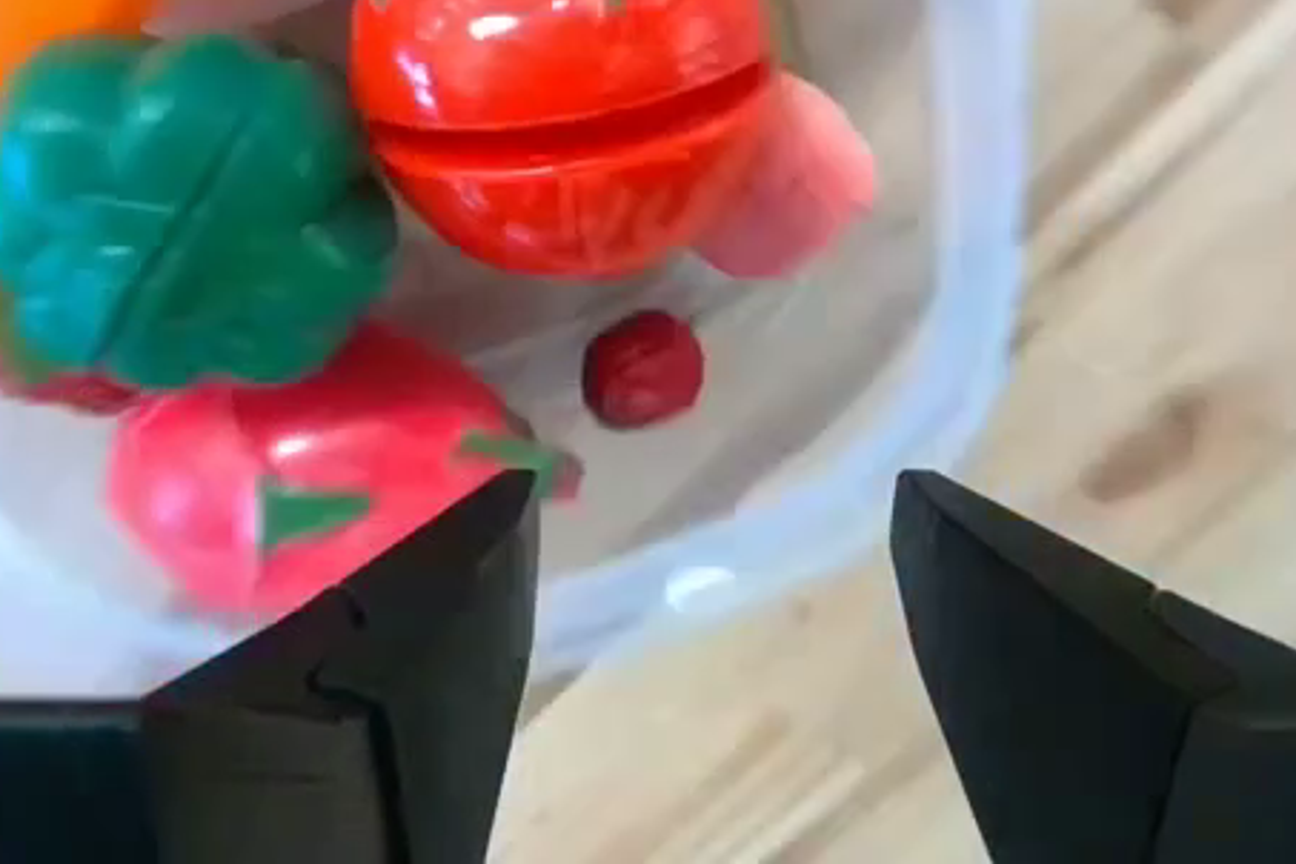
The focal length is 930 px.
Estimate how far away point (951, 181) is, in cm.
16.5
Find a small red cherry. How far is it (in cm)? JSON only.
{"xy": [648, 361], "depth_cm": 16.3}
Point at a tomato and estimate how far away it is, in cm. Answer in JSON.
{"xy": [559, 38], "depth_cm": 10.0}
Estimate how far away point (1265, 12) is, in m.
0.158
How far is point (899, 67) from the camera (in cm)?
15.5
